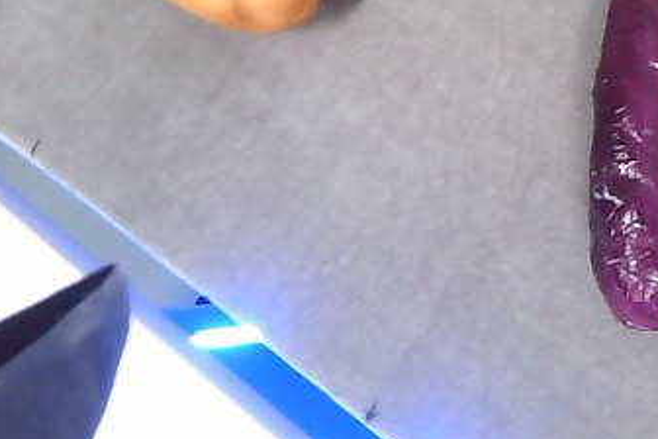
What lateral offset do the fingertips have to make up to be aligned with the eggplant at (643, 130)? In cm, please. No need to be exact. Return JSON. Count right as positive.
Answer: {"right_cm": 8}
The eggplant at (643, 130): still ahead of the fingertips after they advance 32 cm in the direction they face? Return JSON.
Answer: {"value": false}
